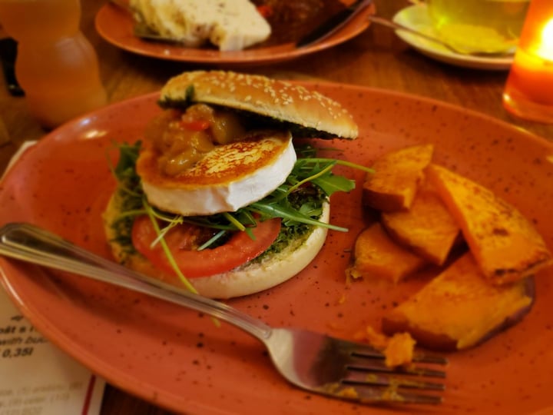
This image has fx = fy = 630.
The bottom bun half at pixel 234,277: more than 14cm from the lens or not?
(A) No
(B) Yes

B

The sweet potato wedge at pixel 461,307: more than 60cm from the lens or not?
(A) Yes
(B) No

B

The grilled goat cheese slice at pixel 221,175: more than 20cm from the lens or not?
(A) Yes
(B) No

A

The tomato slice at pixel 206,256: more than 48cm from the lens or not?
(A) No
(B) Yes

A

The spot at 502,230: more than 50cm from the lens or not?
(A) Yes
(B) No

B

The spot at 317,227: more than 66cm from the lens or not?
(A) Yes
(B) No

B

